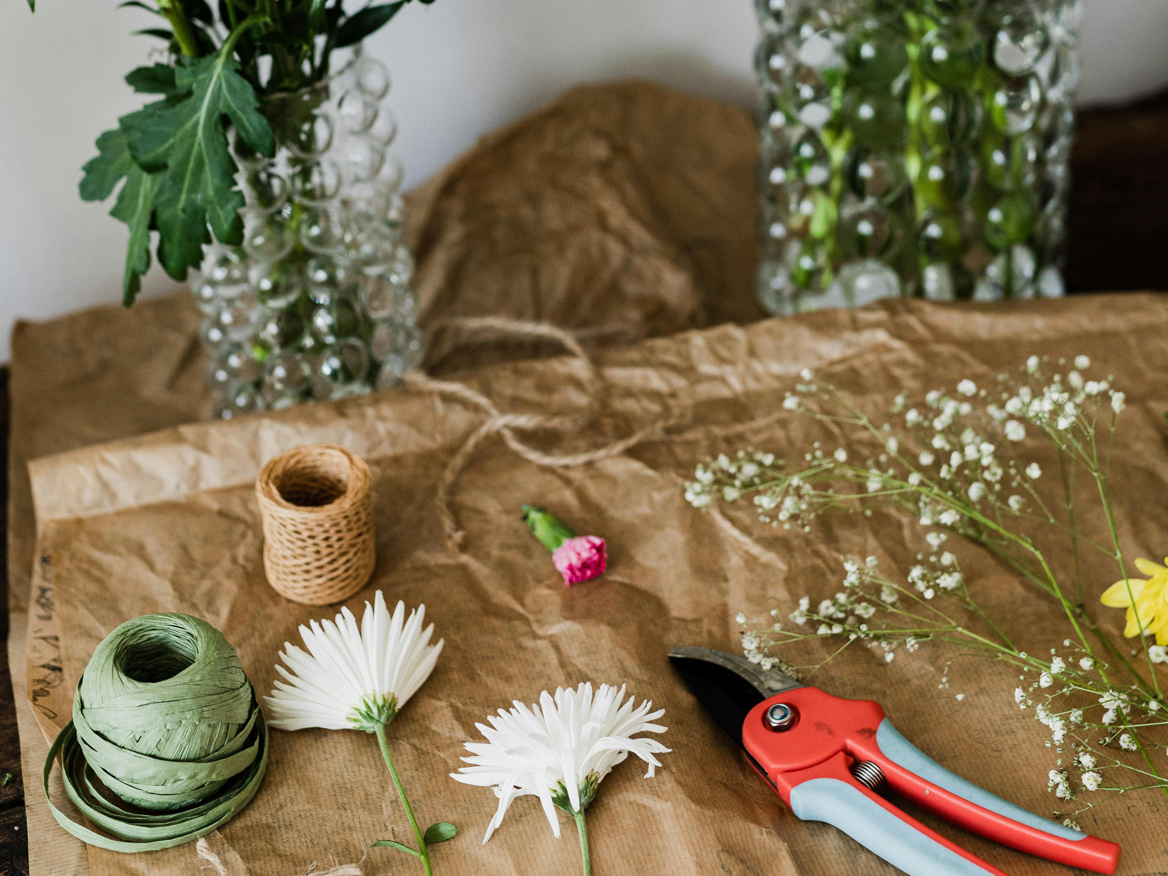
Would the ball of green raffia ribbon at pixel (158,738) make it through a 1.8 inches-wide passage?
No.

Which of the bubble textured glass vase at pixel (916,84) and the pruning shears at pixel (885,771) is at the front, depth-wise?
The pruning shears.

